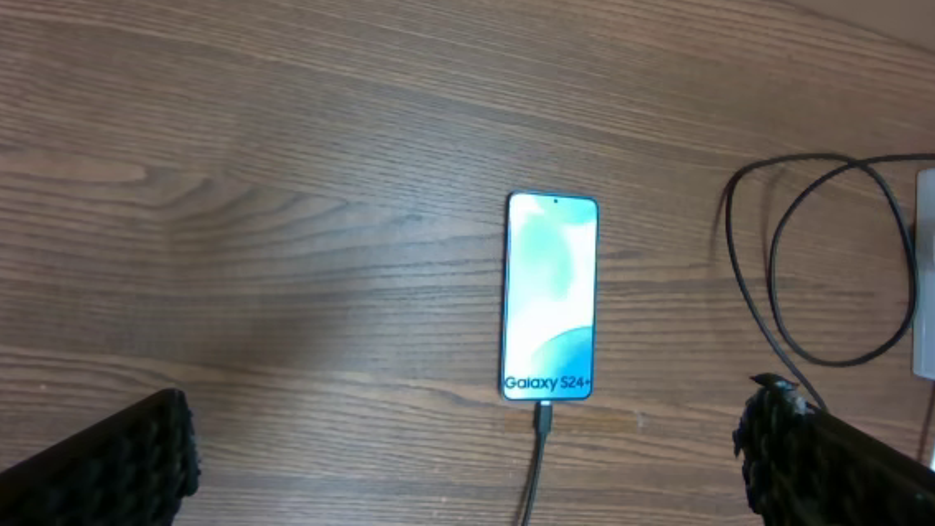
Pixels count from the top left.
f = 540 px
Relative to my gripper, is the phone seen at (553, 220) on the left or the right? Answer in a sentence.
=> Aligning the TCP with the phone requires a shift to the right.
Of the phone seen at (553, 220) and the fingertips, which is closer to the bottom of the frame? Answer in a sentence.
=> The fingertips are nearer the bottom of the frame than the phone seen at (553, 220).
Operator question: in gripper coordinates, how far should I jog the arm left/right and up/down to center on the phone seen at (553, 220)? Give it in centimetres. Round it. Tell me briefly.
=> It's 8 cm right and 10 cm down.
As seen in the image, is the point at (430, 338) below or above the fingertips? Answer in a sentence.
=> In the image, the point at (430, 338) is above the fingertips.
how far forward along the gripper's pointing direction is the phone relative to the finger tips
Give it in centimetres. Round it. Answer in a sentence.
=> The forward offset of the phone from the gripper's fingertips along the approach axis is 31 cm.
